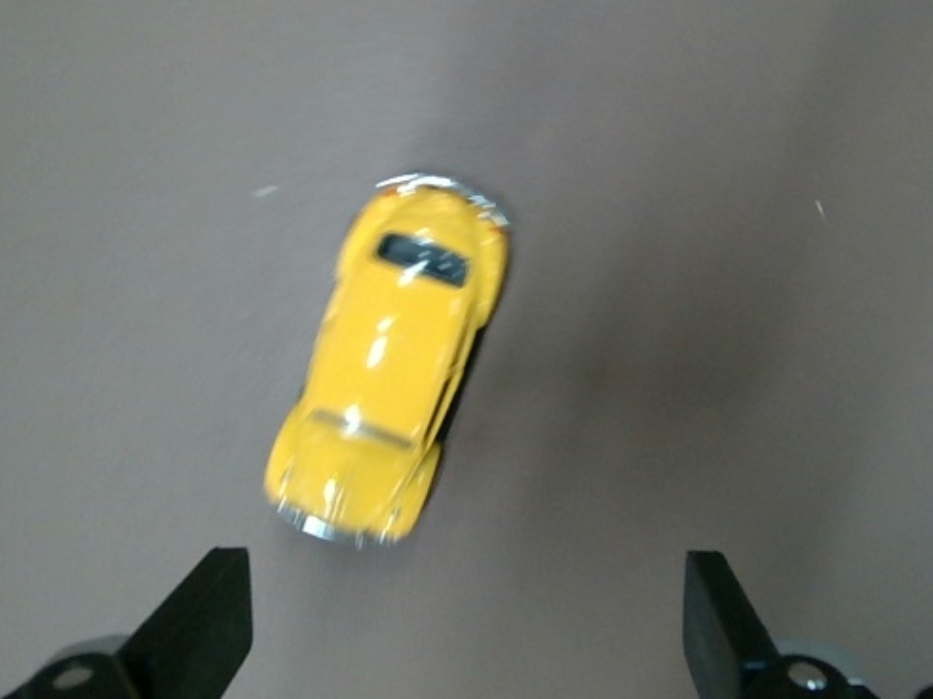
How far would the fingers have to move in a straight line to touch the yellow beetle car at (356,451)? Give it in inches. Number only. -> 2.0
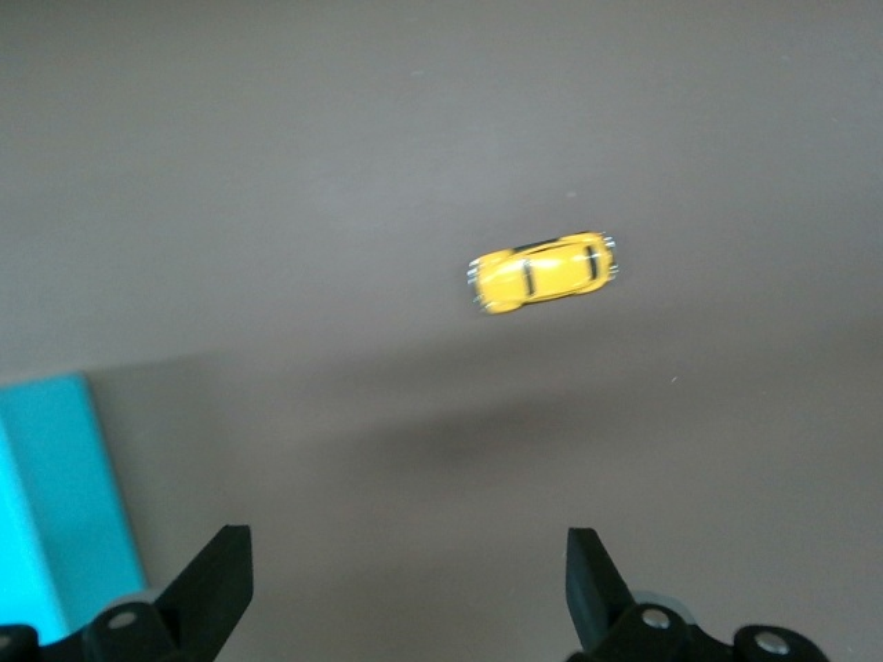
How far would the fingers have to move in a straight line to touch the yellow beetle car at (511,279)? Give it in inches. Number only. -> 10.6
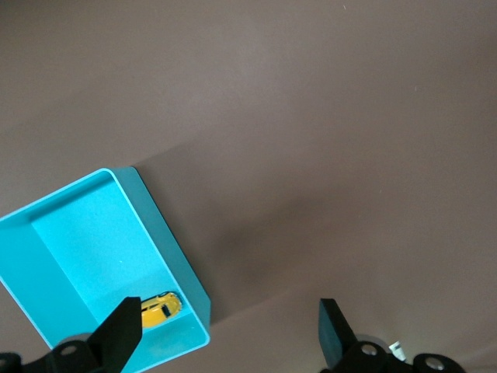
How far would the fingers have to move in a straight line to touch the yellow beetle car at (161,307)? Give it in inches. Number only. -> 16.0
